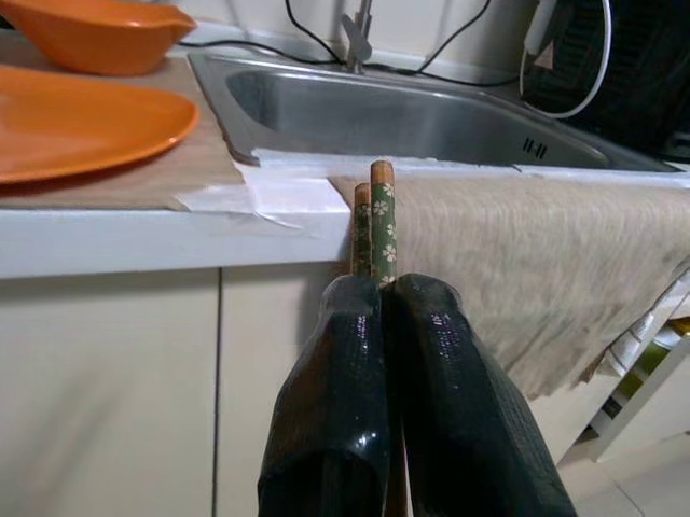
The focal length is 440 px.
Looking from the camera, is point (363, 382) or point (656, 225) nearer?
point (363, 382)

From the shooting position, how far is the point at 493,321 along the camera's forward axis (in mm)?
364

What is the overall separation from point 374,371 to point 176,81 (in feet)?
1.59

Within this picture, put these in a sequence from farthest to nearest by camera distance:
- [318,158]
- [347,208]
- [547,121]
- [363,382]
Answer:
[547,121], [318,158], [347,208], [363,382]

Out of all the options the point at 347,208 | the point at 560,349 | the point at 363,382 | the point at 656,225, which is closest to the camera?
the point at 363,382

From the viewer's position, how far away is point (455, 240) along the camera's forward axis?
0.967ft

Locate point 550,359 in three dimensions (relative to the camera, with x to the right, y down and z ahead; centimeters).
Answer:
(21.9, 10.8, 47.1)

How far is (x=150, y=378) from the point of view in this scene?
300 mm

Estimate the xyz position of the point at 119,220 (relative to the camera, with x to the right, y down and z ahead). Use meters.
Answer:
(-0.111, -0.019, 0.209)

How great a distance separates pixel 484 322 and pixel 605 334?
210 mm

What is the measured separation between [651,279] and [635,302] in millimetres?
34

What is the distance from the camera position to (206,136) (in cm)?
32.3

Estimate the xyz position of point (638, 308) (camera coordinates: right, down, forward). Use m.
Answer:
(0.313, 0.053, 0.466)

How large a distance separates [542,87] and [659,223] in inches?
18.79

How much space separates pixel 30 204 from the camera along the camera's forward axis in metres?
0.19

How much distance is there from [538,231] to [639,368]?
458 millimetres

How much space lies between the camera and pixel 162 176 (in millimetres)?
243

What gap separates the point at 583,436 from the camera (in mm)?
729

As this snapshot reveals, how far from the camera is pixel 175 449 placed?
0.36m

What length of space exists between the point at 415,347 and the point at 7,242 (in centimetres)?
21.0

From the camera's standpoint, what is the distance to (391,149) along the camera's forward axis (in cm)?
78.7

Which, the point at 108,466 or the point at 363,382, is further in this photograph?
the point at 108,466
